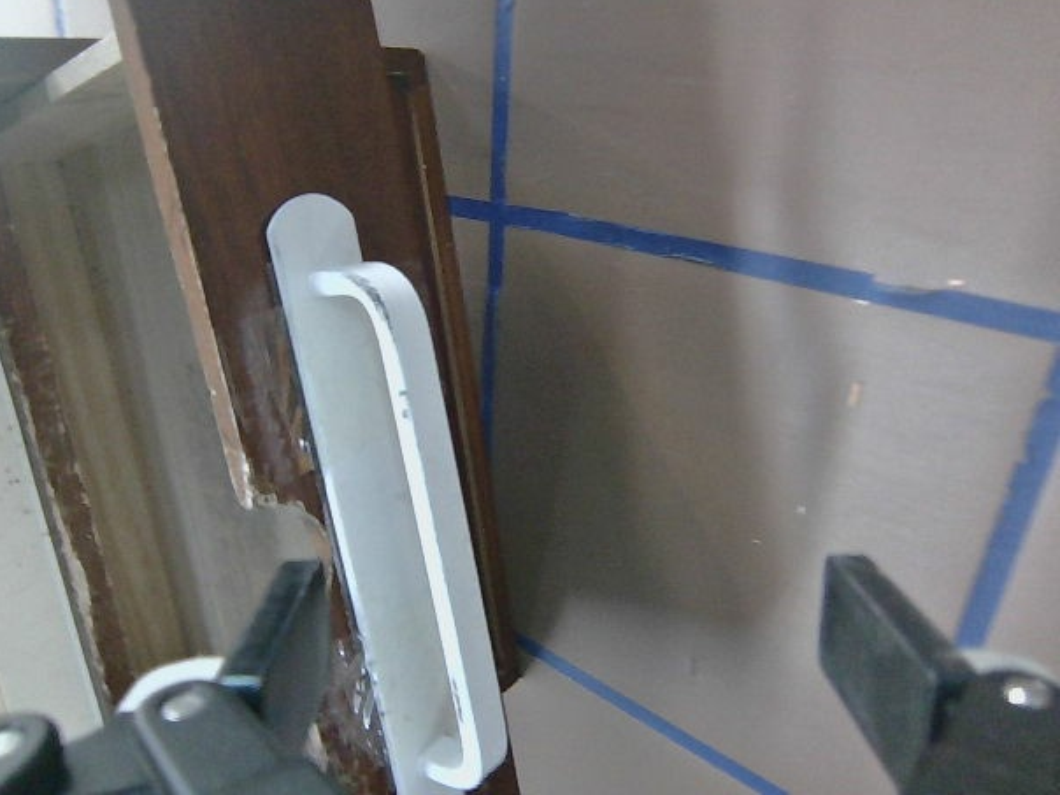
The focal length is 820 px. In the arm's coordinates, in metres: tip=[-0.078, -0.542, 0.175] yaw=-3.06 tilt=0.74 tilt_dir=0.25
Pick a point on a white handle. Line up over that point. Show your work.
White handle: at (355, 313)
Where the gripper would land: (899, 357)
Offset right in the picture ≈ -0.102 m
Offset up in the picture ≈ 0.029 m
Picture right, in the arm's axes = (cos(yaw), sin(yaw)) = (cos(-3.06), sin(-3.06)) = (-0.997, -0.082)
Picture up, in the arm's axes = (-sin(yaw), cos(yaw)) = (0.082, -0.997)
Move = offset right × picture right + offset up × picture up = -0.102 × (-0.997, -0.082) + 0.029 × (0.082, -0.997) = (0.104, -0.021) m
Goal = tip + move = (-0.078, -0.542) + (0.104, -0.021) = (0.026, -0.563) m
Distance to move = √(0.104² + (-0.021)²) = 0.106 m
Lined up before moving (within 0.02 m)? 0.106 ≥ 0.02, so no
